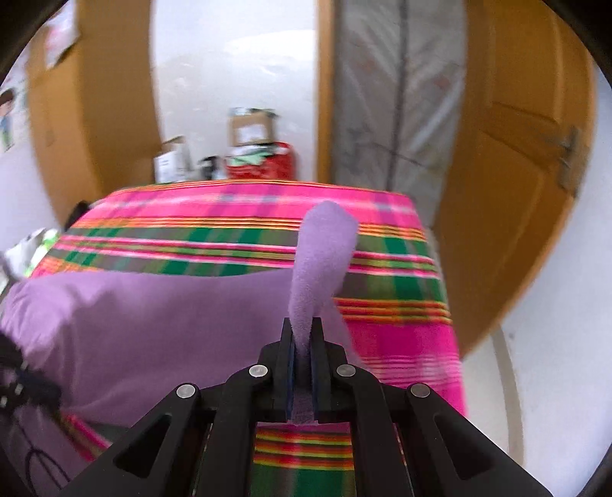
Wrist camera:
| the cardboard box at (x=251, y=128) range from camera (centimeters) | 94.5 |
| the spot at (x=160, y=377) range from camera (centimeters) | 16.3 |
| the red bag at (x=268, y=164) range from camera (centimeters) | 93.4 |
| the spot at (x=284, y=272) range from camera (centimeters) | 25.2 |
